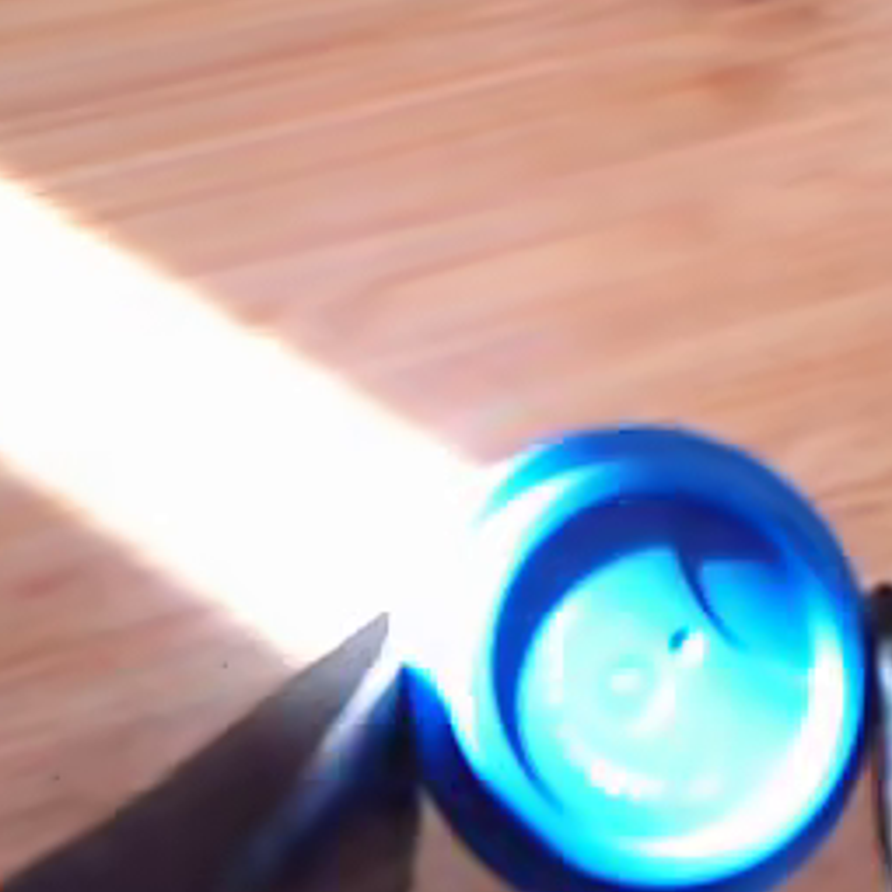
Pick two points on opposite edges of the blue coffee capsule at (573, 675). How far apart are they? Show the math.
True size ≈ 3.3 cm
Edge pixels: (411, 675), (865, 675)
Size in pixels = 865 - 411 = 454 px
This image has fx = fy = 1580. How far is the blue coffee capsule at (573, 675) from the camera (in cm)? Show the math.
Distance = focal length * true size / size in pixels = 1580 * 3.3 / 454 = 11.5 cm
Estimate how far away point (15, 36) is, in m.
0.168
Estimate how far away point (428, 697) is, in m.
0.114
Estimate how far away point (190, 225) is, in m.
0.167
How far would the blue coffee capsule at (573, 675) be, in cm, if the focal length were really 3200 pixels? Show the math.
Distance = focal length * true size / size in pixels = 3200 * 3.3 / 454 = 23.3 cm
